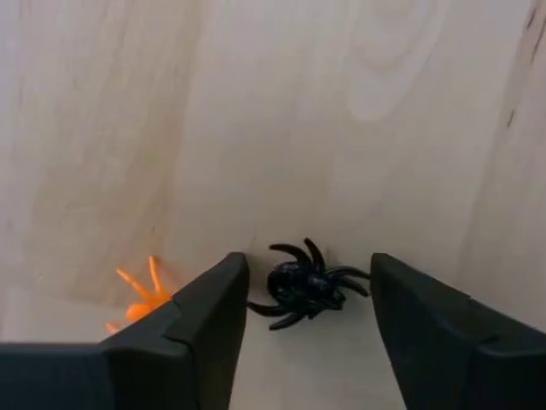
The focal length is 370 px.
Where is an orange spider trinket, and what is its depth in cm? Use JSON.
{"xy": [140, 301], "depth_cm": 10.9}
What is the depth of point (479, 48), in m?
0.102
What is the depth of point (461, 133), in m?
0.105
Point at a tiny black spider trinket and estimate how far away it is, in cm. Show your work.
Pixel: (305, 288)
Opposite edges: (293, 244), (316, 316)
Size in the image = √((316 - 293)² + (316 - 244)²) = 76 px
Physical size ≈ 2.3 cm
Depth = focal length · physical size / size in the image = 370 · 2.3 / 76 = 11.2 cm
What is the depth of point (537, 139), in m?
0.106
